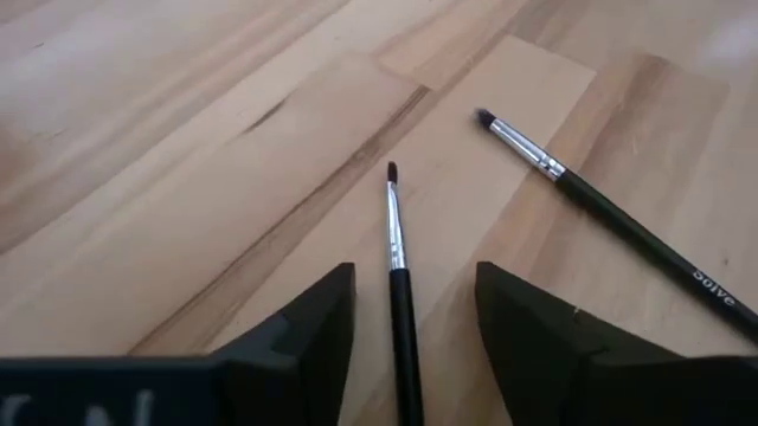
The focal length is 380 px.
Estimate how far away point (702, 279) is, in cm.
11.0
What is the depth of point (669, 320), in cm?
10.9
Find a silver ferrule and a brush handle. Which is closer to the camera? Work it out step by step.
Silver ferrule: pixel (516, 141), depth: about 13.6 cm
Brush handle: pixel (667, 259), depth: about 11.4 cm
Depths: 11.4 < 13.6
Closer: brush handle
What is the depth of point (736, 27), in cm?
17.2
